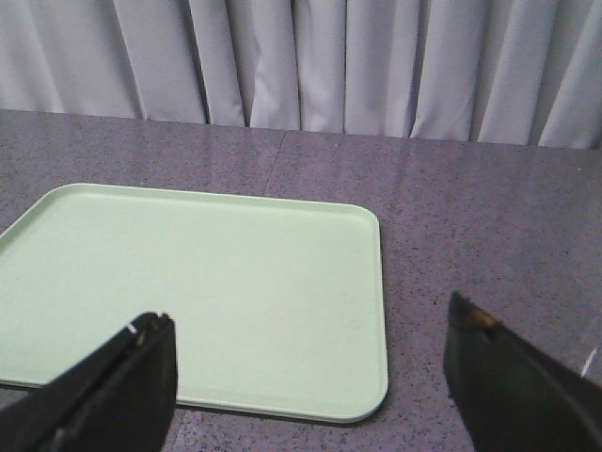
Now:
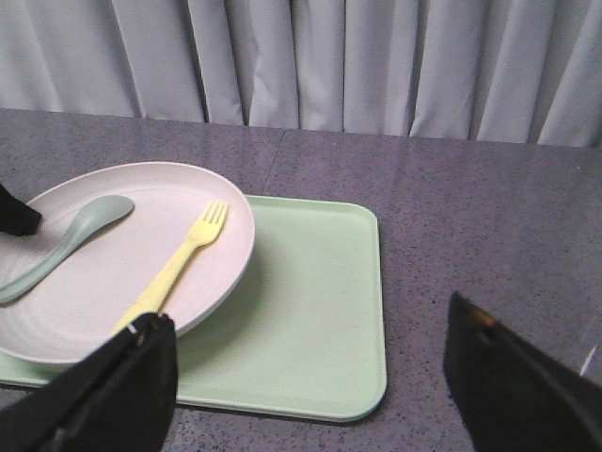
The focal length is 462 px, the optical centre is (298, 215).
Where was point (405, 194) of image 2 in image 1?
[406, 195]
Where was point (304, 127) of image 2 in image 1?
[305, 128]
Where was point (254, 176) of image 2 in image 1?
[255, 177]
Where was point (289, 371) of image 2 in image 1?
[290, 372]
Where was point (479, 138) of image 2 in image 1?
[480, 140]
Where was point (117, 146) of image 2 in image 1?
[118, 147]
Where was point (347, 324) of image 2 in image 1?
[348, 325]
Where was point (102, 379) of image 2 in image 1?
on the gripper
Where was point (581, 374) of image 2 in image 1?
[582, 375]
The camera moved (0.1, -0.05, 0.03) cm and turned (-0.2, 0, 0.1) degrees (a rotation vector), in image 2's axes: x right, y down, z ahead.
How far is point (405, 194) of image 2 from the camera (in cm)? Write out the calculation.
Same point in image 1: (406, 195)
Lens distortion: small
Without the rotation = (406, 195) rotated by (0.2, 0, -0.1) degrees = (406, 193)
Shift in x = 406 - 405 = 1 px, too small to triangulate
Depth: about 57.4 cm
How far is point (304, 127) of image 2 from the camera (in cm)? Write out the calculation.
Same point in image 1: (305, 128)
Lens distortion: small
Without the rotation = (305, 128) rotated by (0.2, 0, -0.1) degrees = (305, 126)
Shift in x = 305 - 304 = 1 px, too small to triangulate
Depth: about 74.1 cm
